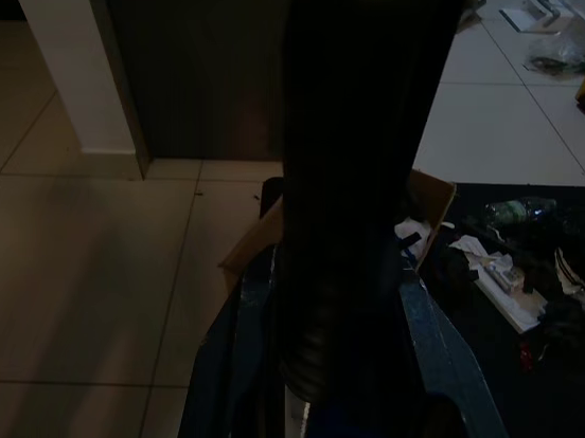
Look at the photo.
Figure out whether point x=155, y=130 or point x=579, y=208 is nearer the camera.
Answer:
Point x=579, y=208
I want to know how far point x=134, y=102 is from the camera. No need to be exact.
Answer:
Around 89 centimeters
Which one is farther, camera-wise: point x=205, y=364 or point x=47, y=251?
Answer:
Point x=47, y=251
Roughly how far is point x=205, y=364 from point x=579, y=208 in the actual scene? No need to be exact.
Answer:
Around 94 centimeters
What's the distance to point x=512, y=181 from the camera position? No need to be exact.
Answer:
Around 99 centimeters
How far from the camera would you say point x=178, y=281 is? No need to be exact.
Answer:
Around 82 centimeters
